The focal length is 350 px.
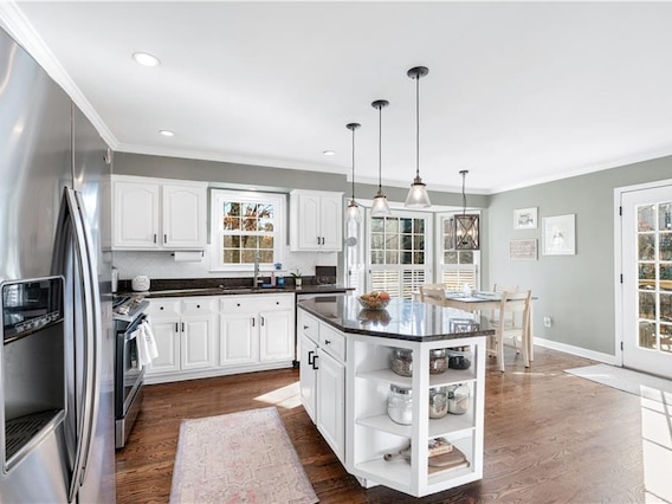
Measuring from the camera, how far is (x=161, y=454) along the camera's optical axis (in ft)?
7.82

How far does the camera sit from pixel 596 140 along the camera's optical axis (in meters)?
3.68

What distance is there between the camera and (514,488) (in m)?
2.06

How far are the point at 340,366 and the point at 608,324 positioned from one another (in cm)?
420

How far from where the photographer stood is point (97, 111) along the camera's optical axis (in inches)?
119

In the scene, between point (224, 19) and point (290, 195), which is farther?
point (290, 195)

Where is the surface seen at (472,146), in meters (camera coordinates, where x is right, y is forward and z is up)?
(1.52, 3.92, 1.18)

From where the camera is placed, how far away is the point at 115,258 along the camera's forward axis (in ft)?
13.1

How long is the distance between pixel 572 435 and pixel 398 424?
166cm

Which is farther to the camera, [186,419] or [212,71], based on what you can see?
[186,419]

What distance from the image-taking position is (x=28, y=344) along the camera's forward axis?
3.13 ft

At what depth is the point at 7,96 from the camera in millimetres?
787

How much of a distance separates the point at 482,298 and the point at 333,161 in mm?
2569

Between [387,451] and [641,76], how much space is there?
2955 mm

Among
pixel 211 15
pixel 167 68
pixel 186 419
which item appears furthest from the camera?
pixel 186 419

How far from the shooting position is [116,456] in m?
2.36

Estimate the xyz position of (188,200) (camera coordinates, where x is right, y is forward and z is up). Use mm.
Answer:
(-1692, 4042, 591)

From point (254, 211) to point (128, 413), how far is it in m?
2.81

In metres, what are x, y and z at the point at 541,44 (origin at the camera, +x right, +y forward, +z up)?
(1.18, 2.02, 1.19)

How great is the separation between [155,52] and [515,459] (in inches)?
137

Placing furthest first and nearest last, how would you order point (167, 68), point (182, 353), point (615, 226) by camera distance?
point (615, 226)
point (182, 353)
point (167, 68)

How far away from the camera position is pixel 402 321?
2.20m

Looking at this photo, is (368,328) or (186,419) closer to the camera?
(368,328)
